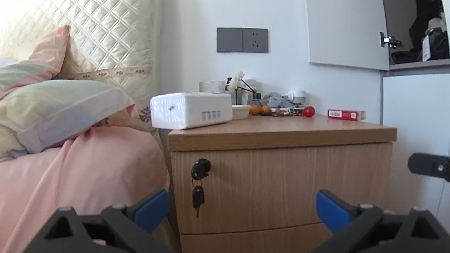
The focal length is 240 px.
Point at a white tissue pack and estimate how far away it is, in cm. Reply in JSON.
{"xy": [176, 111], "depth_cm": 38.5}
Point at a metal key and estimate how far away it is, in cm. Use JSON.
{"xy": [198, 196], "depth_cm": 34.4}
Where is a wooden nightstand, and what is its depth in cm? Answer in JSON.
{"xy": [271, 165], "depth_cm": 37.5}
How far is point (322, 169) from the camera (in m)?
0.39
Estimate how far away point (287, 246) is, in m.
0.40
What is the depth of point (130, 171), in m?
0.39
